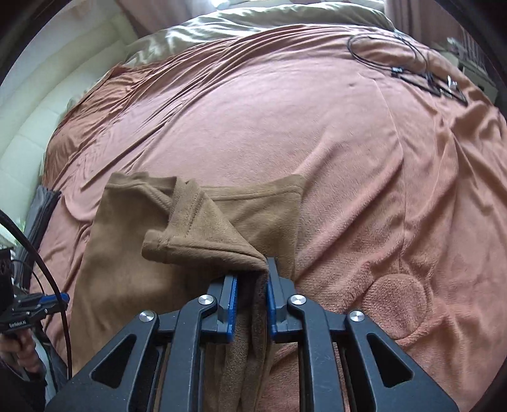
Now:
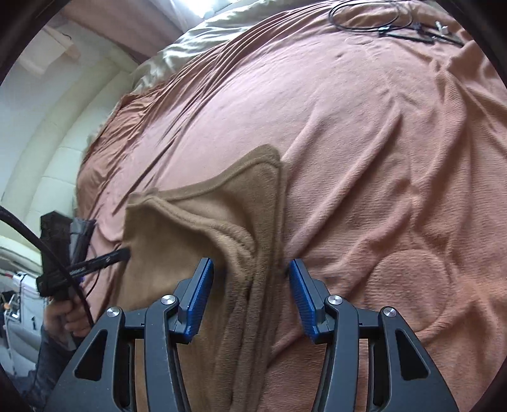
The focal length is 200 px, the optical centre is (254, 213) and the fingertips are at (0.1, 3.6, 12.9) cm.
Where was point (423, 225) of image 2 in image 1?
[410, 255]
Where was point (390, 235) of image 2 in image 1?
[386, 260]
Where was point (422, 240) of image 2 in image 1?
[408, 267]
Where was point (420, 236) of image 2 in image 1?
[408, 264]
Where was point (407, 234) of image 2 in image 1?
[397, 261]
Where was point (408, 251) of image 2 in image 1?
[398, 274]
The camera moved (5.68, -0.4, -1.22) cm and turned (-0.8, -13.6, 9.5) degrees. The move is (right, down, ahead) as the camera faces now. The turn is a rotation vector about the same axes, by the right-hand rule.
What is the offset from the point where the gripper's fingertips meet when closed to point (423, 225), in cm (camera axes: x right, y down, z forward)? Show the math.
In image 1: (410, 255)
Lens distortion: too large to triangulate
Depth: about 11.2 cm
Right of the camera: about 13.1 cm
Down from the camera: about 0.9 cm
Offset = (right, down, depth) - fingertips = (13.1, 0.9, 11.2) - (0.1, 3.6, 12.9) = (13.0, -2.7, -1.7) cm
Between the fingers? no
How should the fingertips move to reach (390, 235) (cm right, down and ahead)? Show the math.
In image 1: (386, 260)
Lens distortion: too large to triangulate
Depth: about 12.3 cm
Right of the camera: about 10.2 cm
Down from the camera: about 1.6 cm
Offset = (right, down, depth) - fingertips = (10.2, 1.6, 12.3) - (0.1, 3.6, 12.9) = (10.1, -2.0, -0.6) cm
Between the fingers? no
